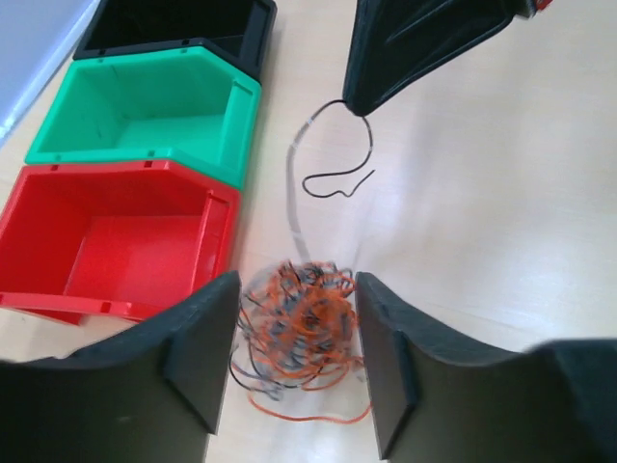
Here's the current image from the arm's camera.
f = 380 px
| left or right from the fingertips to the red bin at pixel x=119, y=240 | Left |
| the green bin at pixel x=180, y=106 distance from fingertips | 31.9 centimetres |
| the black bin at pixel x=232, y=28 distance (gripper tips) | 40.1 centimetres |
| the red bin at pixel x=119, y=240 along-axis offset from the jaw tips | 14.3 centimetres |
